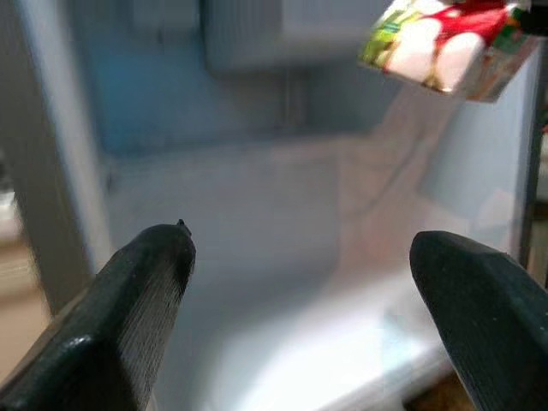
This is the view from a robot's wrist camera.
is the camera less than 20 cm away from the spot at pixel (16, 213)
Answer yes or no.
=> yes
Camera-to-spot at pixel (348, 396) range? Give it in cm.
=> Somewhere near 29.8 cm.
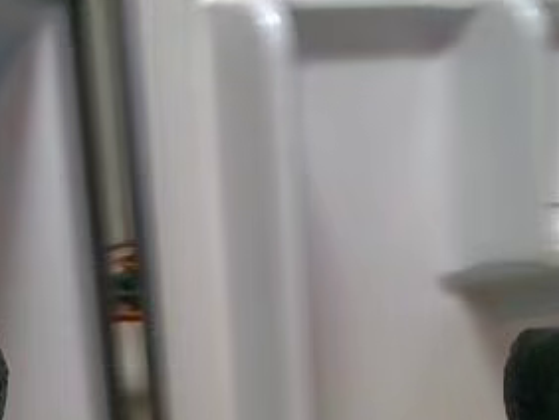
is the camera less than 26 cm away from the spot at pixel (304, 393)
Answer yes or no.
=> no
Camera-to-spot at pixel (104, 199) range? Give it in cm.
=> Somewhere near 42.6 cm.
